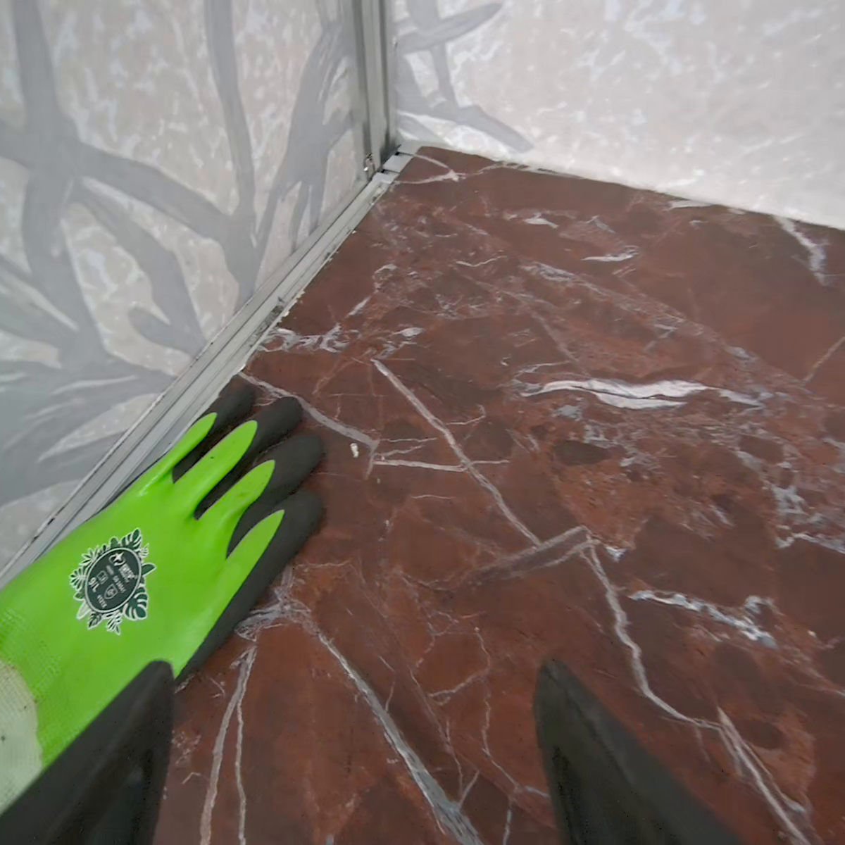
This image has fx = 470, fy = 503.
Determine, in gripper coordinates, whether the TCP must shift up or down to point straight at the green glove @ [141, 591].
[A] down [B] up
A
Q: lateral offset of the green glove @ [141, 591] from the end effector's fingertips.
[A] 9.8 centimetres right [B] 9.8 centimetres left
B
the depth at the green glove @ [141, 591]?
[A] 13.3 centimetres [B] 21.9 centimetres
B
